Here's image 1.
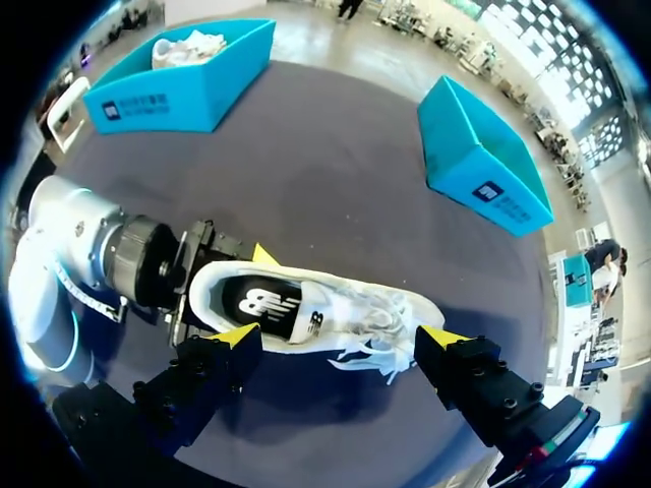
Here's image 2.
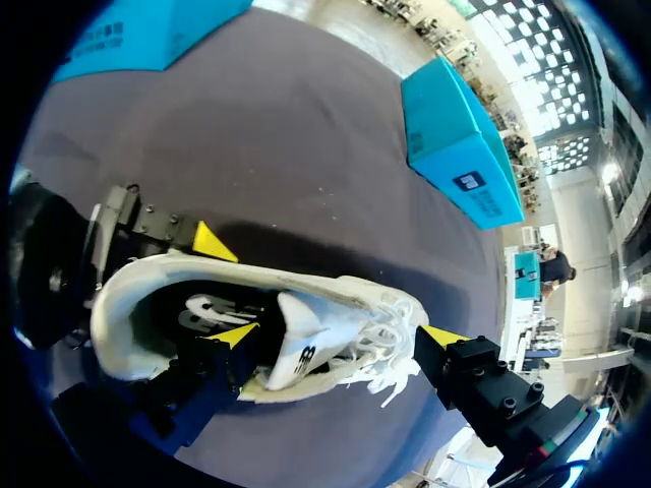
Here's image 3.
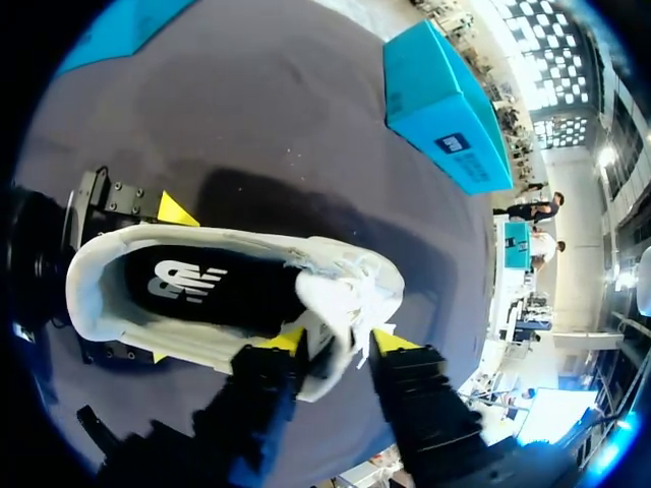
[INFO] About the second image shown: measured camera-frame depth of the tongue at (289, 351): 8.4 centimeters.
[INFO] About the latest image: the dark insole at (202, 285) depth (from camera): 13.0 centimeters.
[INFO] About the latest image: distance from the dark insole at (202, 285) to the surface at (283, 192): 12.1 centimeters.
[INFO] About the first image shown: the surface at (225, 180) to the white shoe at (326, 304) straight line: 23.2 centimeters.
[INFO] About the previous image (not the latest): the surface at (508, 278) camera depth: 102.5 centimeters.
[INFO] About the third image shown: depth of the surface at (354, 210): 26.2 centimeters.
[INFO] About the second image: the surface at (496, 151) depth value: 49.6 centimeters.
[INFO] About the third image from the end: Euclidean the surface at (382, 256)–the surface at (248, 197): 20.7 centimeters.
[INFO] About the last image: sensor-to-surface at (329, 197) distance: 23.9 centimeters.
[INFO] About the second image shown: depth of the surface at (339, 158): 25.2 centimeters.
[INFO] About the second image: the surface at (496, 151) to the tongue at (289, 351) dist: 75.9 centimeters.
